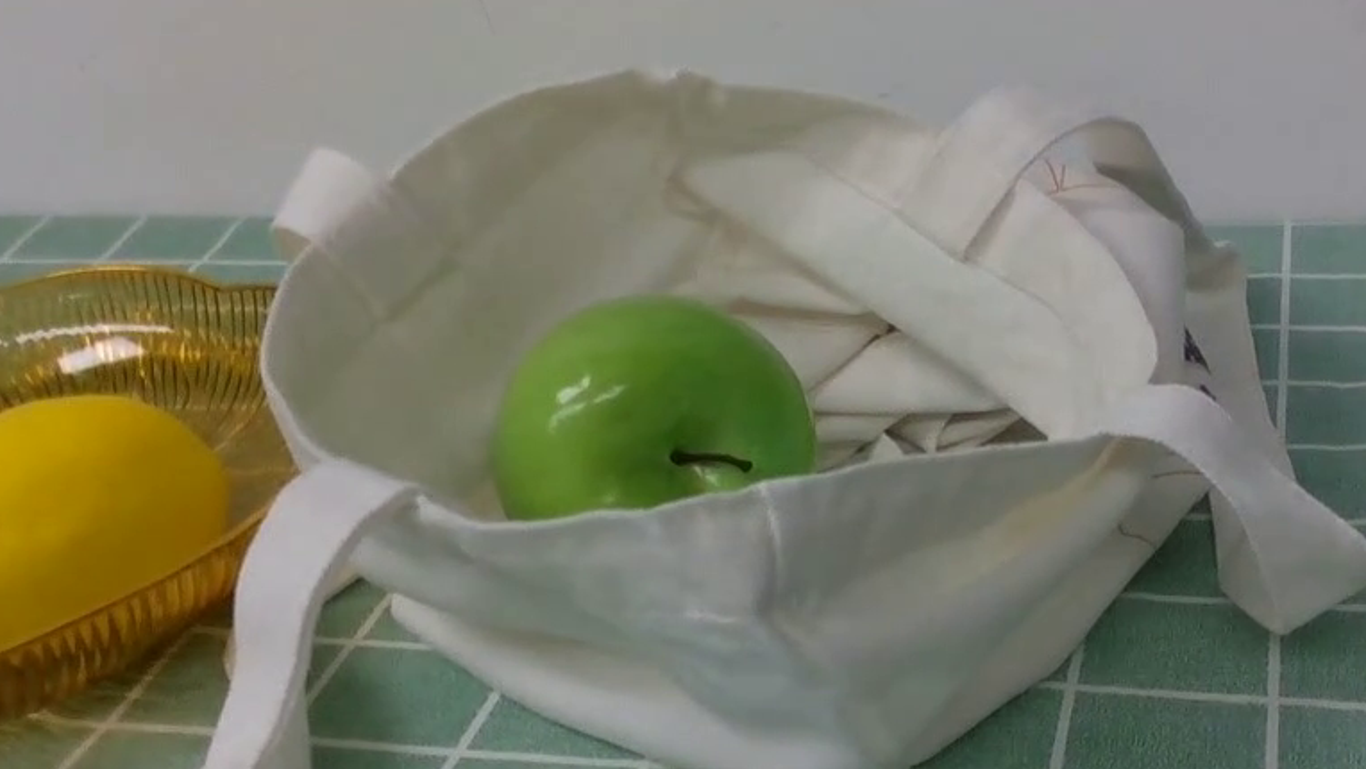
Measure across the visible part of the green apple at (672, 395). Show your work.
Physical span: about 7.4 cm
Endpoints: (494, 434), (791, 369)
Span in pixels = sqrt((791 - 494)^2 + (434 - 369)^2) = 304 px
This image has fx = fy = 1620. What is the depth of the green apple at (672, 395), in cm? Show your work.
Distance = focal length * physical span / span in pixels = 1620 * 7.4 / 304 = 39.4 cm
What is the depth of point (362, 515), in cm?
31.0
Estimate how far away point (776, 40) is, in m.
0.62
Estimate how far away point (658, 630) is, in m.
0.31
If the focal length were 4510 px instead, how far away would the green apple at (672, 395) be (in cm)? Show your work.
Distance = focal length * physical span / span in pixels = 4510 * 7.4 / 304 = 109.8 cm
